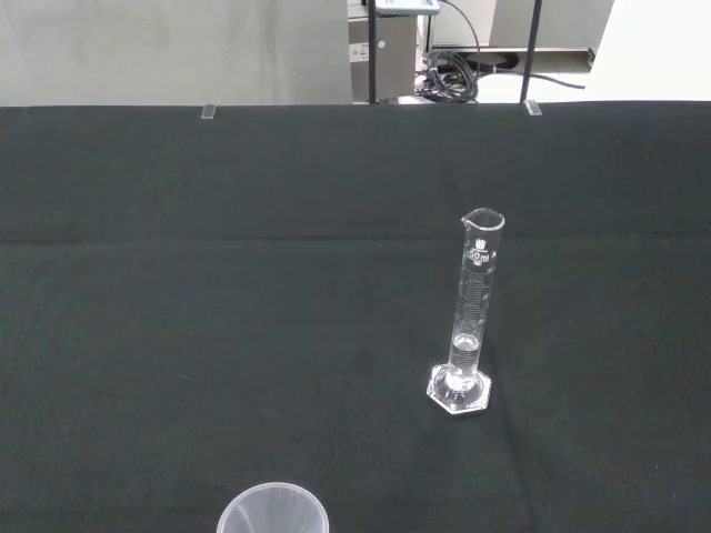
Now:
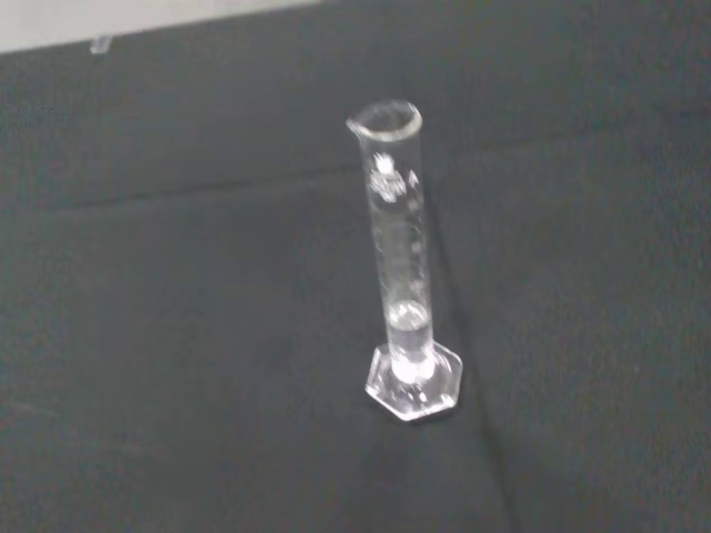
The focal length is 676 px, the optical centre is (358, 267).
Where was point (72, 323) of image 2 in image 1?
[209, 323]
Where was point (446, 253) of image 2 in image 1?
hidden
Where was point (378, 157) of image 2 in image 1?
[477, 239]
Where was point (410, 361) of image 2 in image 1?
[460, 376]
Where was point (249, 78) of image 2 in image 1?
[330, 158]
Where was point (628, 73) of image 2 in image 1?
[617, 196]
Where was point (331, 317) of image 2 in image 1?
[399, 341]
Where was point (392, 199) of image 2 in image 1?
[479, 264]
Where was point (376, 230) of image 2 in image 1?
[462, 282]
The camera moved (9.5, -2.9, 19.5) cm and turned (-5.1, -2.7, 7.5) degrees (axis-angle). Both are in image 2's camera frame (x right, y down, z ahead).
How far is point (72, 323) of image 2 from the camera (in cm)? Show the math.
Same point in image 1: (209, 323)
Lens distortion: small
Corrected for the turn = (209, 323) rotated by (5.1, 2.7, -7.5) degrees = (247, 279)
Shift in x = 247 − 72 = 175 px
Pixels from centre = 247 − 358 = -111 px
Depth = (focal length × move right − pixels from centre × move ahead) / shift = (676 × 9.5 − (-111) × 19.5) / 175 = (6422 − (-2164.5)) / 175 = 8586.5 / 175 = 49.1 cm
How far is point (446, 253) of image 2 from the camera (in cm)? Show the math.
Same point in image 1: hidden, so can't triangulate
Depth ≈ 50.4 cm
